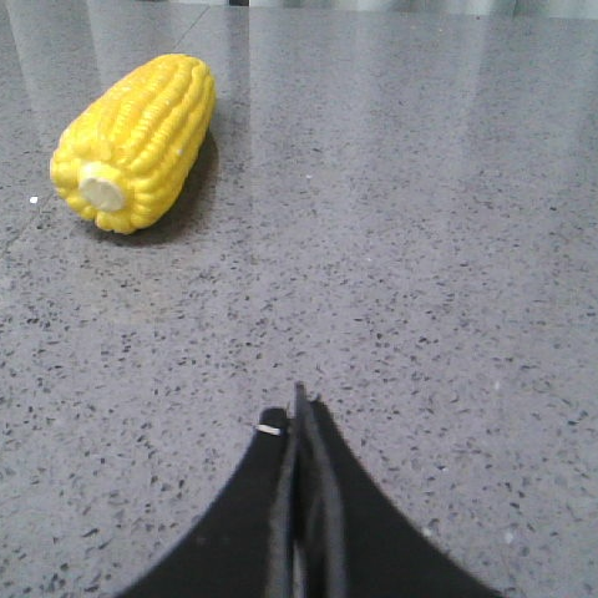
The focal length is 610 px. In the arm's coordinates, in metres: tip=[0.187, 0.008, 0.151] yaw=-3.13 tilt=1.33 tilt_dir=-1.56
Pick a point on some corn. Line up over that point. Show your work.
Corn: pixel (138, 140)
Where the gripper would land: (304, 584)
Gap right in the picture: about -0.060 m
Gap up in the picture: about 0.153 m
Picture right, in the arm's axes = (cos(yaw), sin(yaw)) = (cos(-3.13), sin(-3.13)) = (-1.000, -0.012)
Picture up, in the arm's axes = (-sin(yaw), cos(yaw)) = (0.012, -1.000)
Move = gap right * picture right + gap up * picture up = -0.060 * (-1.000, -0.012) + 0.153 * (0.012, -1.000) = (0.062, -0.152) m
Goal = tip + move = (0.187, 0.008) + (0.062, -0.152) = (0.249, -0.144) m
Length of the move = sqrt(0.062^2 + (-0.152)^2) = 0.164 m
Lined up before moving (within 0.02 m)? 0.164 >= 0.02, so no
